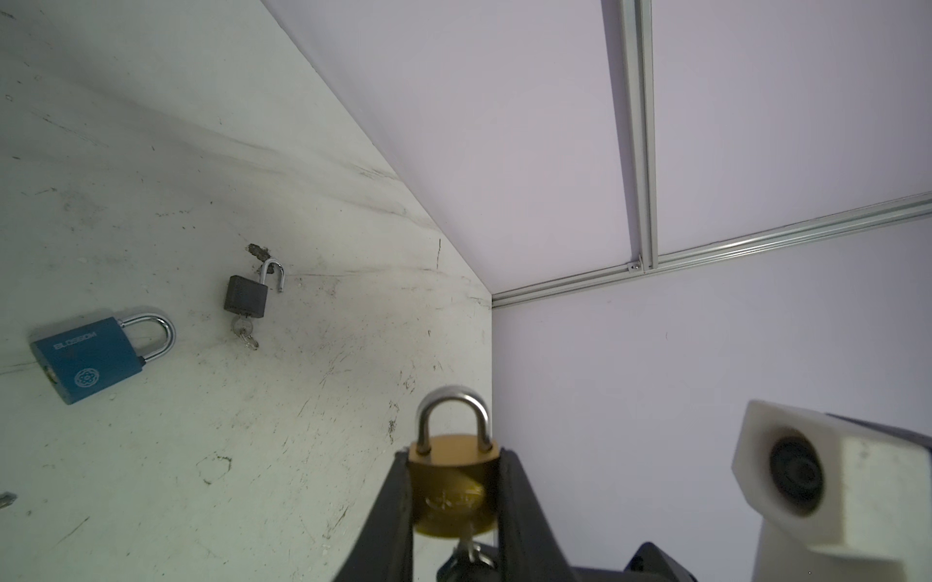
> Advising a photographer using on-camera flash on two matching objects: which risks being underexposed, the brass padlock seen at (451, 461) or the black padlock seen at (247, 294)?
the black padlock
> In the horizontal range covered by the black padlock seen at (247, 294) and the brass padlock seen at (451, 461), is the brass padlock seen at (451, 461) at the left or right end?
right
